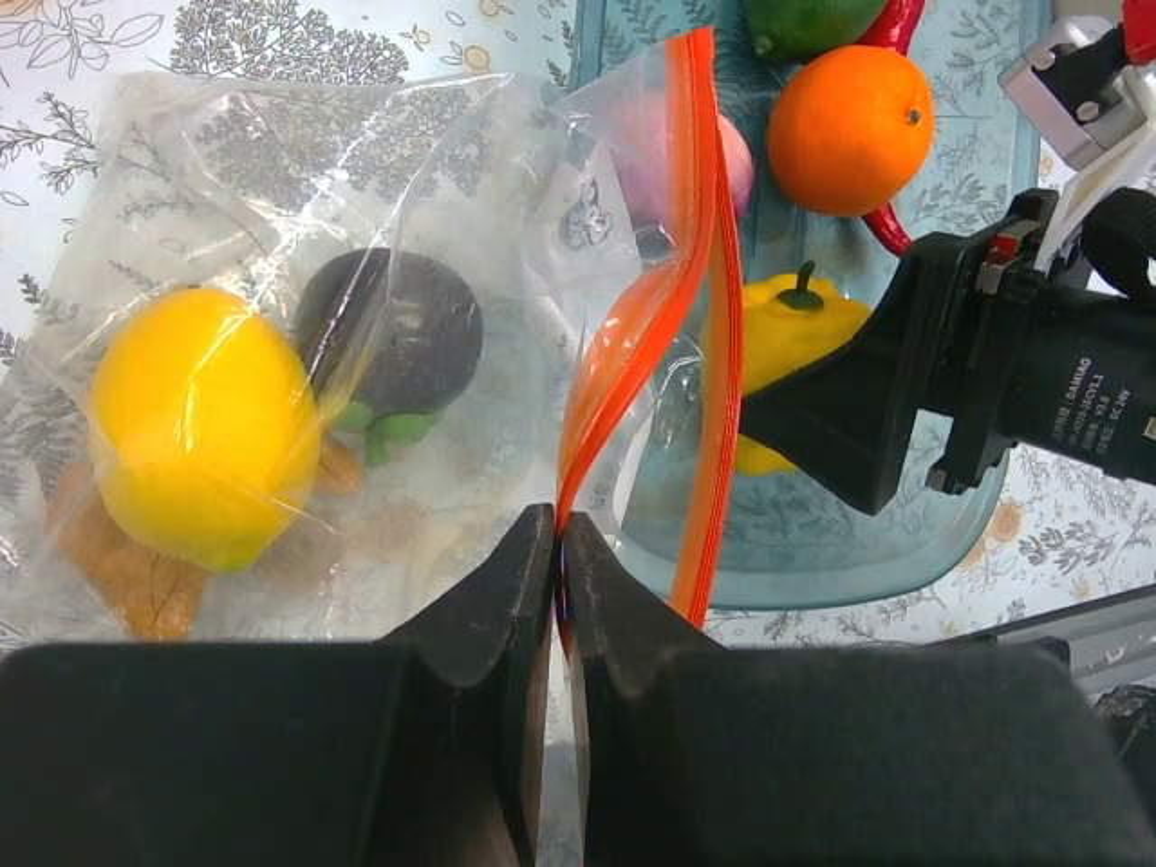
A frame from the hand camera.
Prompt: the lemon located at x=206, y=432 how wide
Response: My estimate is 7.2 cm.

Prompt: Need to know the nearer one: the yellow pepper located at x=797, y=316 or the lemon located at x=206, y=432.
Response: Looks like the lemon.

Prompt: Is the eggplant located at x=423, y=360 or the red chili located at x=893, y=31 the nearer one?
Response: The eggplant is closest.

